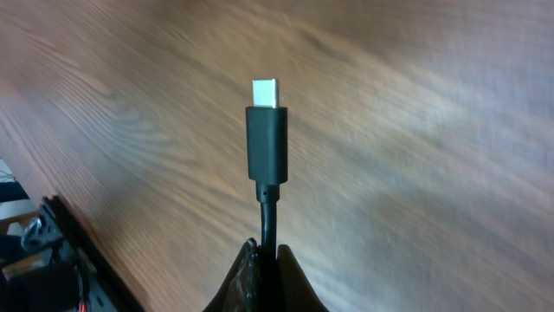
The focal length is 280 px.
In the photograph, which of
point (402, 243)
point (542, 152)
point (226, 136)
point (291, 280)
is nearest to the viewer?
point (291, 280)

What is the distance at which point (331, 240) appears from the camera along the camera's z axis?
0.226m

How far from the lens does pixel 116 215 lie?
0.369m

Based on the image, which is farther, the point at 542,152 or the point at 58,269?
the point at 58,269

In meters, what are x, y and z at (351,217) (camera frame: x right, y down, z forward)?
(0.060, 0.049, 0.218)

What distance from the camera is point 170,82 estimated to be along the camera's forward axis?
31.8cm

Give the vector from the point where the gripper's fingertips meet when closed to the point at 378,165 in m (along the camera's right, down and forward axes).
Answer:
(0.078, -0.027, 0.114)

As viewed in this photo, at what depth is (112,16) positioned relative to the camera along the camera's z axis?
14.69 inches

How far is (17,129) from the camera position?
0.521 metres

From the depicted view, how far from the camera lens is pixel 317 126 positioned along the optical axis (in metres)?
0.232

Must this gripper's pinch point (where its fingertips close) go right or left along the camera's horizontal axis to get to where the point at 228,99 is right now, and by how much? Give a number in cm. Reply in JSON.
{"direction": "left", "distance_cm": 4.6}

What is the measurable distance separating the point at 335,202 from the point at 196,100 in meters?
0.178

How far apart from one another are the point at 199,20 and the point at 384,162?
0.776 ft

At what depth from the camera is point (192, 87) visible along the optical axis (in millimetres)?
301

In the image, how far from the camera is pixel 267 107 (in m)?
0.081

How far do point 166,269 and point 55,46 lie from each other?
0.406 metres

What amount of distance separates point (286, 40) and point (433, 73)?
12.1 cm

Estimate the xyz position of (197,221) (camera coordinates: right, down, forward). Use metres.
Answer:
(-0.081, 0.070, 0.296)

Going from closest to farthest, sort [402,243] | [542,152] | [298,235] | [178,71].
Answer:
[542,152] < [402,243] < [298,235] < [178,71]

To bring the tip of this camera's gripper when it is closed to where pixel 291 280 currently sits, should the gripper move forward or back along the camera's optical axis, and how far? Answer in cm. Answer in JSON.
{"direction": "back", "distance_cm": 2.7}

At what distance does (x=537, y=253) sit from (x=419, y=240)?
0.062 m

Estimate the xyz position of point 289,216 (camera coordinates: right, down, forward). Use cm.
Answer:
(1.3, 5.3, 24.4)

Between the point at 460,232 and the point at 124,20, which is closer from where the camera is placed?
the point at 460,232

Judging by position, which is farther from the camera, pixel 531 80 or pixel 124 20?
pixel 124 20

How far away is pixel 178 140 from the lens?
311 mm

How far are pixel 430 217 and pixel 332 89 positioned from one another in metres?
0.118

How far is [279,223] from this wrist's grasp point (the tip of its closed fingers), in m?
0.156
